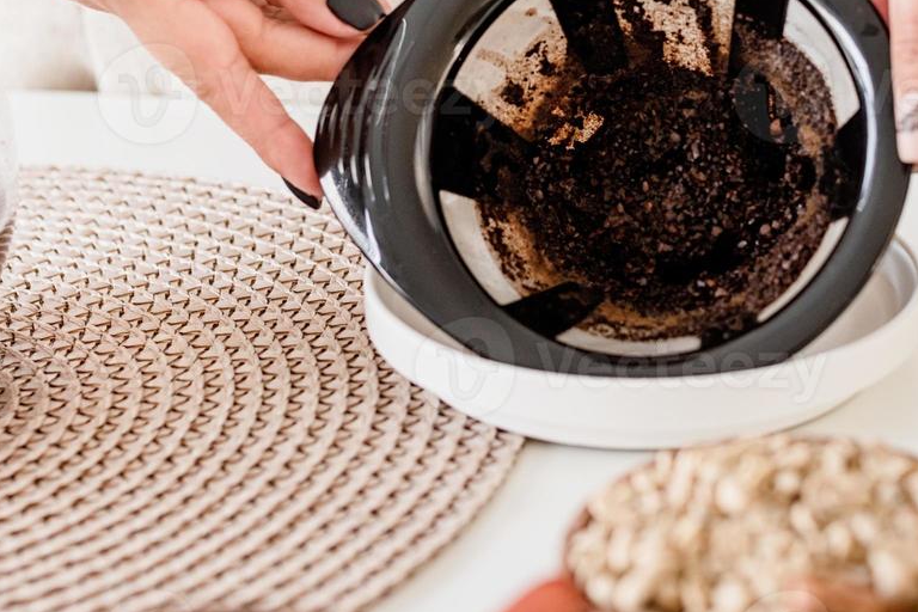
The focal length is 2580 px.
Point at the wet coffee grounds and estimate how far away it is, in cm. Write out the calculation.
Pixel: (663, 173)
Edges: (502, 261), (825, 89)
Size in pixels = √((825 − 502)² + (261 − 89)²) = 366 px
True size ≈ 8.0 cm
Depth = focal length × true size / size in pixels = 2580 × 8.0 / 366 = 56.4 cm
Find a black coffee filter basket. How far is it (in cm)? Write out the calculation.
Pixel: (568, 8)
Edges: (320, 171), (885, 61)
Size in pixels = √((885 − 320)² + (171 − 61)²) = 576 px
True size ≈ 12.3 cm
Depth = focal length × true size / size in pixels = 2580 × 12.3 / 576 = 55.1 cm
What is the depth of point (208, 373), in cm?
57.5
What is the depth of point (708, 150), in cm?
56.7
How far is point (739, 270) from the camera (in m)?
0.562
